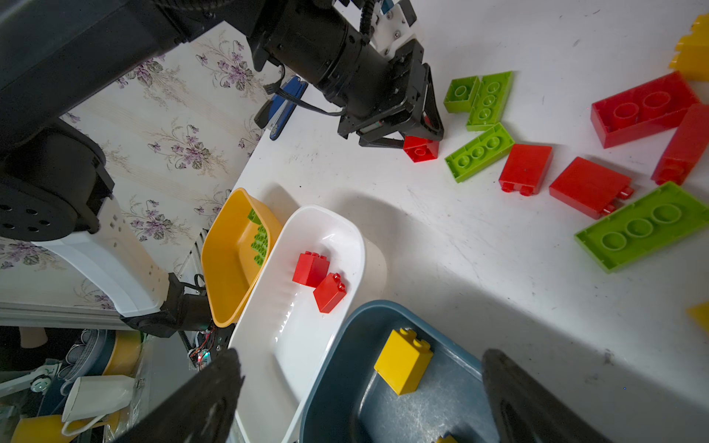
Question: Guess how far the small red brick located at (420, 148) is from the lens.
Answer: 30.0 cm, roughly.

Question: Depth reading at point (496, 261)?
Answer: Estimated at 23.1 cm.

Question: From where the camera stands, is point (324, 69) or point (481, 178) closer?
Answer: Point (324, 69) is closer.

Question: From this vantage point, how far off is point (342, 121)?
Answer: About 28.8 cm from the camera.

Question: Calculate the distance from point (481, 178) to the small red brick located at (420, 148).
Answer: It's about 7.6 cm.

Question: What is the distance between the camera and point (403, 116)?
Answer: 23.2 cm.

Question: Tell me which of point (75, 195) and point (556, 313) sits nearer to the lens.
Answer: Point (556, 313), it seems.

